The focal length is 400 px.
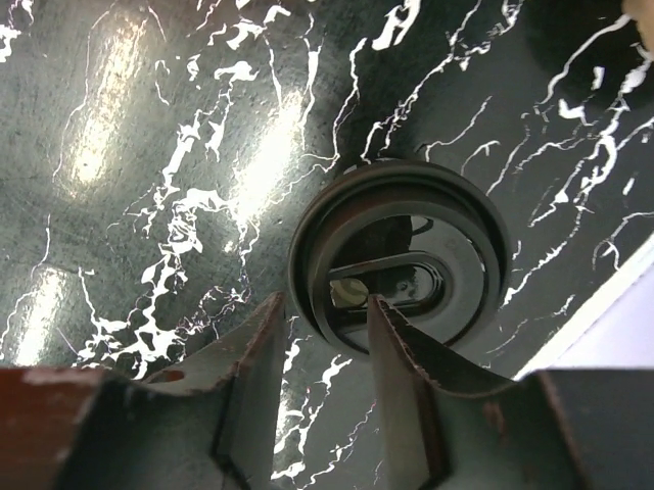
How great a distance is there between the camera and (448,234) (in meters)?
0.142

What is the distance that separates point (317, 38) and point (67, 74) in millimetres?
140

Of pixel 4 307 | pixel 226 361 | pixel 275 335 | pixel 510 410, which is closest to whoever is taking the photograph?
pixel 510 410

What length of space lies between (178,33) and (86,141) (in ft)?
0.278

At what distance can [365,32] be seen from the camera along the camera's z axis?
209mm

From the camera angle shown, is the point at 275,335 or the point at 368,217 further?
the point at 368,217

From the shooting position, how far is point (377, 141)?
0.761ft

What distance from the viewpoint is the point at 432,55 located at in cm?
21.3

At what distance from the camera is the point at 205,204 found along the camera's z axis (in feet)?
0.816

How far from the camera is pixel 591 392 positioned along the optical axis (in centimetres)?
3.3

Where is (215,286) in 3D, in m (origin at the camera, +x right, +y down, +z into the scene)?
(-0.079, 0.025, 0.272)

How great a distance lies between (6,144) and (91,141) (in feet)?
0.170

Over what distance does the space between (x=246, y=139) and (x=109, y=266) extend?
0.426ft

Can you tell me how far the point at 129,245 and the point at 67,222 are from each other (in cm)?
4.0

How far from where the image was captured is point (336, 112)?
226 mm

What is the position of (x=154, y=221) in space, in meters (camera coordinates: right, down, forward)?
(-0.112, -0.018, 0.254)

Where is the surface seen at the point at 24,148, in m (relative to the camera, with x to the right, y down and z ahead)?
(-0.184, -0.060, 0.236)

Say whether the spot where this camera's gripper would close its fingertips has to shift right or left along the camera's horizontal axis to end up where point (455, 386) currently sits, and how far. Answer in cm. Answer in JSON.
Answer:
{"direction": "right", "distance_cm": 2.2}

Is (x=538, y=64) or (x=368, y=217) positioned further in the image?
(x=538, y=64)

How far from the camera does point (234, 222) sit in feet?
0.831

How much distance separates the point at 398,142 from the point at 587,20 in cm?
11.3

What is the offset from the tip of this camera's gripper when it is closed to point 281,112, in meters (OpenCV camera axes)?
(-0.026, -0.097, 0.077)

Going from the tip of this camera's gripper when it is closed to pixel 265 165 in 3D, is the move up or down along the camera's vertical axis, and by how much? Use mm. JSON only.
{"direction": "up", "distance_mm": 69}

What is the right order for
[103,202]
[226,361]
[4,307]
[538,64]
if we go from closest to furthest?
[226,361]
[538,64]
[103,202]
[4,307]

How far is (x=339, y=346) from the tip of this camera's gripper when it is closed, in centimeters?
2.2

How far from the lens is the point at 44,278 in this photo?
27.2cm

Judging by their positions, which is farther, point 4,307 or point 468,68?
point 4,307
